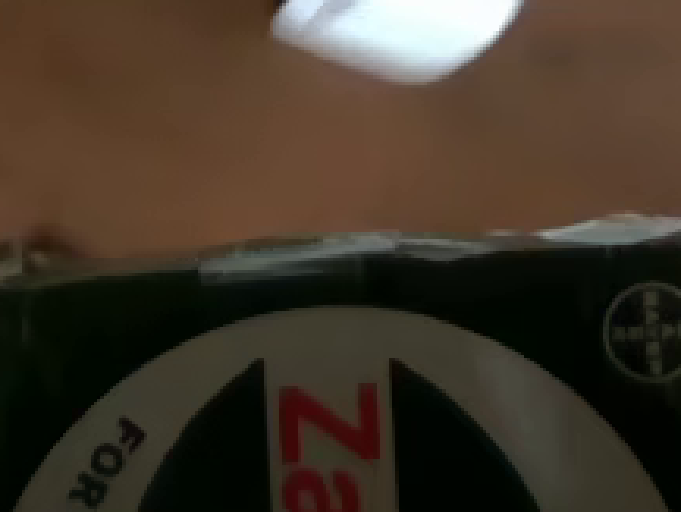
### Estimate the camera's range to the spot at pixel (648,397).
0.071m

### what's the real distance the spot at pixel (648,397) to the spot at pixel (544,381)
0.007m

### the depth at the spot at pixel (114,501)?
0.071m

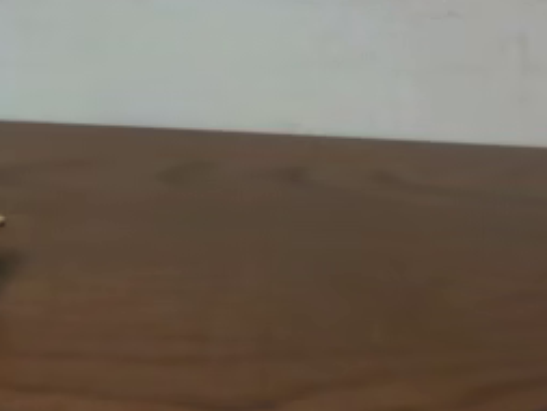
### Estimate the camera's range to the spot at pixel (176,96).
0.593m

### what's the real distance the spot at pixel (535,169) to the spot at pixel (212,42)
0.279m

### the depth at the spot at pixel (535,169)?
0.610m

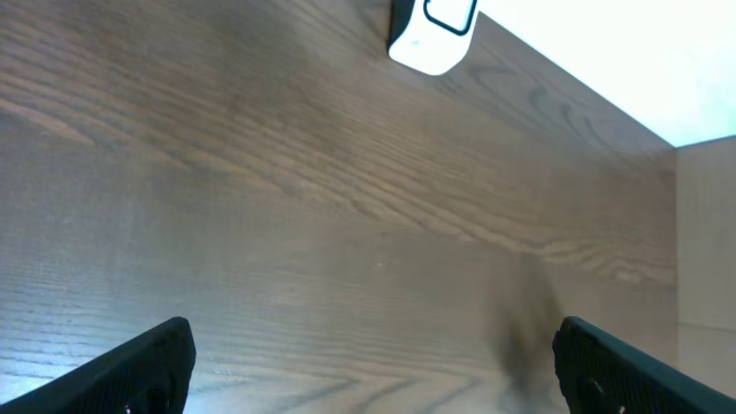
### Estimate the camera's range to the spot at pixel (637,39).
0.576m

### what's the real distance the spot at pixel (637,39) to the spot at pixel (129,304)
0.753m

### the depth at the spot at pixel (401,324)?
0.442m

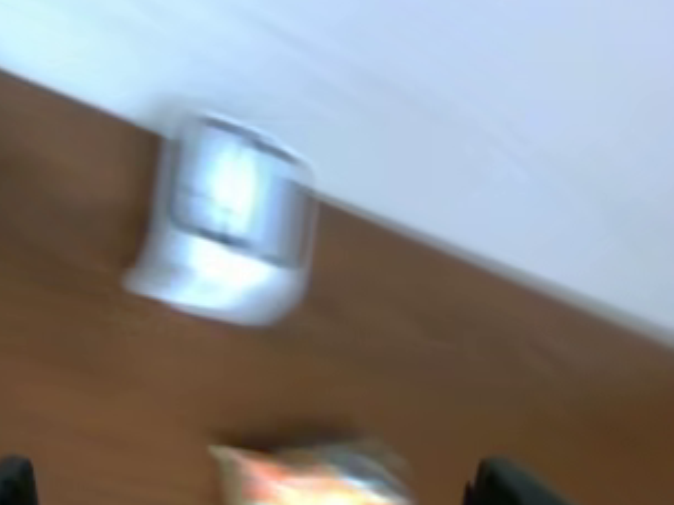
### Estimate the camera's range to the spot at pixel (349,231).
0.684m

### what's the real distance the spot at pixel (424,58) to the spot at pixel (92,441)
0.347m

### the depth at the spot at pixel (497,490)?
0.086m

